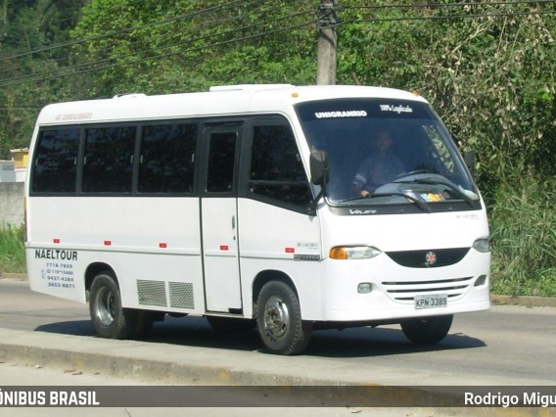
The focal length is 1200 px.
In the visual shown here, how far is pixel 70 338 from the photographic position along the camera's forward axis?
530 inches

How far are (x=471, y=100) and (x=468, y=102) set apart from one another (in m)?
0.11

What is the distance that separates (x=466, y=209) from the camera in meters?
12.1

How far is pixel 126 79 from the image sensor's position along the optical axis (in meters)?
51.6

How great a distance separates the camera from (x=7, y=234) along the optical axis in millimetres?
34600

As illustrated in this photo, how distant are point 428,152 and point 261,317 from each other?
7.96 feet

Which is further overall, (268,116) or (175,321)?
(175,321)

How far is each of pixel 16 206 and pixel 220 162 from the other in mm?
26095

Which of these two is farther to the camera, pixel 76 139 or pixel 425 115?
pixel 76 139

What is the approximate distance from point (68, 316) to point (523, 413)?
11.8 metres

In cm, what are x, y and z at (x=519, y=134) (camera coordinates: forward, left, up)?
(2304, -462, 142)

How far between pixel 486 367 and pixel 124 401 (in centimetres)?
345

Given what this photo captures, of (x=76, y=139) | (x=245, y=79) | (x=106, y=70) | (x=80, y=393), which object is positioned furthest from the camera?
(x=106, y=70)

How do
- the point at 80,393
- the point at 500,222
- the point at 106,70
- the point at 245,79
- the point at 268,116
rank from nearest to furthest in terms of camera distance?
the point at 80,393 → the point at 268,116 → the point at 500,222 → the point at 245,79 → the point at 106,70

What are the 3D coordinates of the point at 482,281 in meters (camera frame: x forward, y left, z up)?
(12.20, -2.07, -0.74)

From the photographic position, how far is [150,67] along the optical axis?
49006 millimetres

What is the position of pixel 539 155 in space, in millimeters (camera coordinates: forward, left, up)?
(23309, -5074, 1034)

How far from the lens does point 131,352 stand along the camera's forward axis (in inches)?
465

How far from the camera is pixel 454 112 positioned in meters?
23.4

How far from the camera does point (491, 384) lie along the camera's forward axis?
906cm

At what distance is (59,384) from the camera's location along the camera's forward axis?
11.1 metres

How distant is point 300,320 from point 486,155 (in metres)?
12.2

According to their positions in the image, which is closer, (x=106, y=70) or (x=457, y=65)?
(x=457, y=65)
